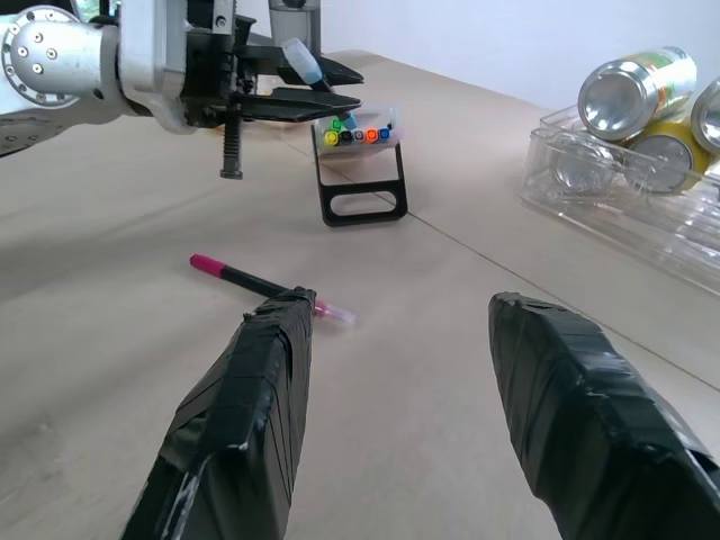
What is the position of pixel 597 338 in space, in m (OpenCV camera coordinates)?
(0.039, 0.011, 0.071)

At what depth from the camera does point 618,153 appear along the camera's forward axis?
1.128 feet

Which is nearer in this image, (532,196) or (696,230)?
(696,230)

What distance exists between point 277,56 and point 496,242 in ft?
0.720

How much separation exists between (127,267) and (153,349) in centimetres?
9.3

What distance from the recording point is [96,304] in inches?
11.95

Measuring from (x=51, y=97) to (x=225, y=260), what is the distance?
149mm

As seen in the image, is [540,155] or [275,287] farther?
[540,155]

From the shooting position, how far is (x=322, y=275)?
330 millimetres

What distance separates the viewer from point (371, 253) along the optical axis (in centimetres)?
35.3

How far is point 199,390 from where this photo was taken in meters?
0.065

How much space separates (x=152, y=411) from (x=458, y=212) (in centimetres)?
29.2

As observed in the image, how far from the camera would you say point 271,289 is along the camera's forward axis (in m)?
0.306

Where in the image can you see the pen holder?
(357,164)

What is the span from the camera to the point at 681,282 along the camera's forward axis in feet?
1.069

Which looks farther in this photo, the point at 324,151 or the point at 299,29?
the point at 299,29

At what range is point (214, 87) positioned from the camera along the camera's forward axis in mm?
264

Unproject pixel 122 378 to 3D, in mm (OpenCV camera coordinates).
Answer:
(-136, 64, 256)
